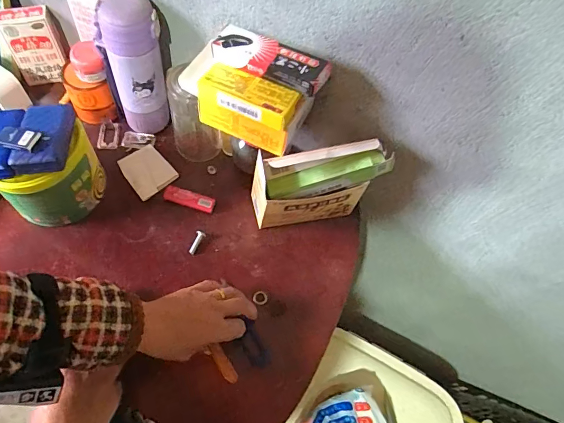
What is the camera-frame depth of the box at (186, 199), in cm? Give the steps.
Edge pixels: (164, 191), (214, 207)
Real span across the view ≈ 8.1 cm
Span in pixels = √((214 − 164)² + (207 − 191)²) = 52 px
Focal length ≈ 390 px
Distance = focal length × real span / span in pixels = 390 × 8.1 / 52 = 60.8 cm
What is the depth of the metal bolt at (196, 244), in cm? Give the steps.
Edge pixels: (202, 230), (192, 255)
Real span across the view ≈ 3.8 cm
Span in pixels = √((202 − 192)² + (255 − 230)²) = 27 px
Distance = focal length × real span / span in pixels = 390 × 3.8 / 27 = 54.9 cm
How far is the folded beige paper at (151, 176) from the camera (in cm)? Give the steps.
Edge pixels: (134, 151), (161, 190)
Real span across the view ≈ 7.5 cm
Span in pixels = √((161 − 134)² + (190 − 151)²) = 47 px
Distance = focal length × real span / span in pixels = 390 × 7.5 / 47 = 62.2 cm
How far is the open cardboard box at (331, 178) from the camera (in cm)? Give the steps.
Edge pixels: (252, 183), (392, 168)
Real span across the view ≈ 18.9 cm
Span in pixels = √((392 − 252)² + (183 − 168)²) = 141 px
Distance = focal length × real span / span in pixels = 390 × 18.9 / 141 = 52.3 cm
